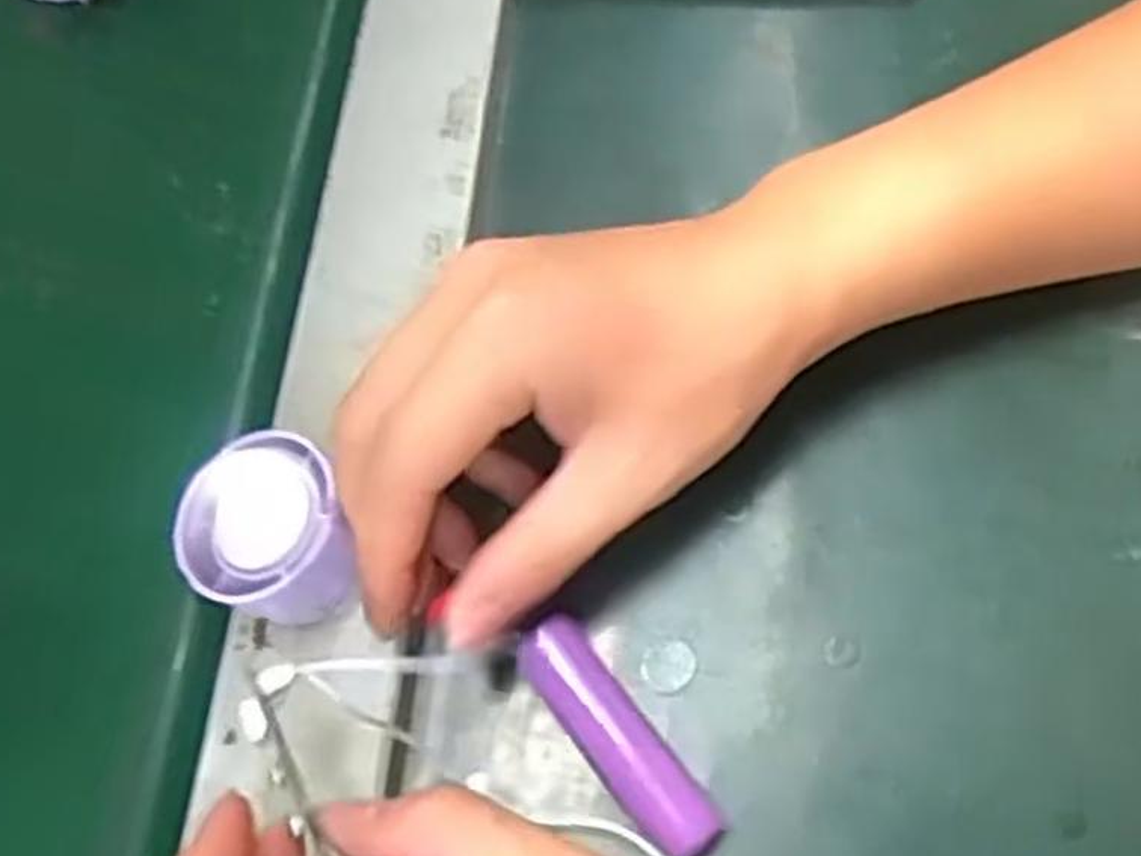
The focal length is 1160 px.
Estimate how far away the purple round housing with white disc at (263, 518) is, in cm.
31.4
